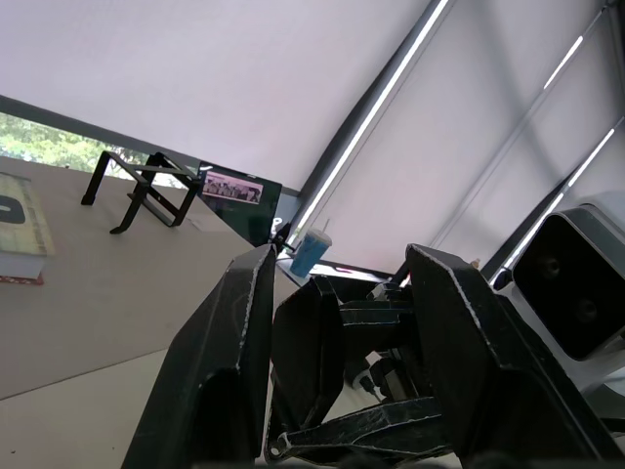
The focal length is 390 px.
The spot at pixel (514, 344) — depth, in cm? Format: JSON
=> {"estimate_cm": 6.3}
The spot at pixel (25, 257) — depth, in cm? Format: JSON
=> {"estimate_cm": 32.6}
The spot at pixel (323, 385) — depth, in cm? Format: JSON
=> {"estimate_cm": 10.4}
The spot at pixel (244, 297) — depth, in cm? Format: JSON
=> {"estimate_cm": 7.2}
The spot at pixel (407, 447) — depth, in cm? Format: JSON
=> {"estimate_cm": 10.0}
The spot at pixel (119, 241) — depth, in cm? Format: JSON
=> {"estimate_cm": 47.6}
